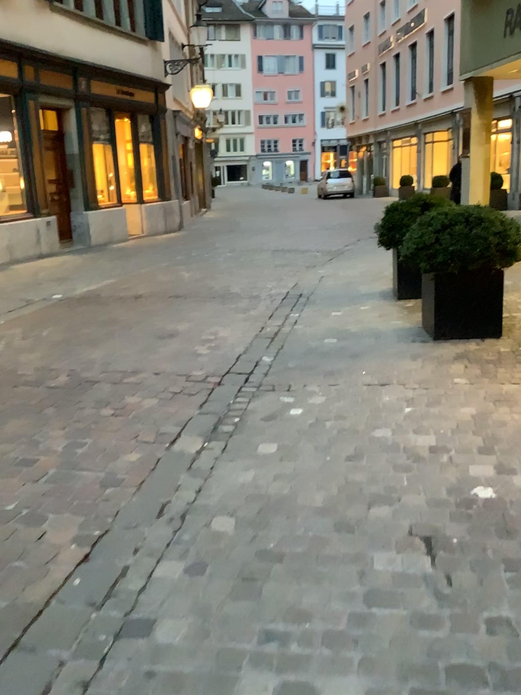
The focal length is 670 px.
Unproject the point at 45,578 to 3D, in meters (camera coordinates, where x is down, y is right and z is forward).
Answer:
(0.77, -0.72, 2.25)

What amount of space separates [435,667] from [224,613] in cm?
62

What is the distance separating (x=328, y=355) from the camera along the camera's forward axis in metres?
4.75

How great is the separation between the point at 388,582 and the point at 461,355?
2692mm

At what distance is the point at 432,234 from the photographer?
4.93 meters

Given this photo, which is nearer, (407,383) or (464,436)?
(464,436)

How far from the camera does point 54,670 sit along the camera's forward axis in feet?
6.05

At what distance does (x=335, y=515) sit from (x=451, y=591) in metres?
0.59

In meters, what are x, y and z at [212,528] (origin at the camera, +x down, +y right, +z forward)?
(0.68, -0.18, 2.53)

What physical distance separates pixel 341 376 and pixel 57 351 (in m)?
2.08

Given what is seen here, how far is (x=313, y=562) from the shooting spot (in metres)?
2.27

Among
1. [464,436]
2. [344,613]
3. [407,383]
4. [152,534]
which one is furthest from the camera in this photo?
[407,383]

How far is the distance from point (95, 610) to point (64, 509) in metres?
0.69

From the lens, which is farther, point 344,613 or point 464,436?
point 464,436

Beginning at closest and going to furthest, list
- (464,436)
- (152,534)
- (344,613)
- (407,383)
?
1. (344,613)
2. (152,534)
3. (464,436)
4. (407,383)

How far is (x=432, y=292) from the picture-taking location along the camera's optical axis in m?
4.98

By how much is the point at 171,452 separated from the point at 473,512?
1.41m

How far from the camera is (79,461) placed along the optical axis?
122 inches

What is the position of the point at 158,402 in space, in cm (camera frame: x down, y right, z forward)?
(32, -59, 389)

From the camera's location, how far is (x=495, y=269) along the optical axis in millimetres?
4810

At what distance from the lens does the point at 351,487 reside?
2784 mm

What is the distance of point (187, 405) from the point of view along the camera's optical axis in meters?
3.85
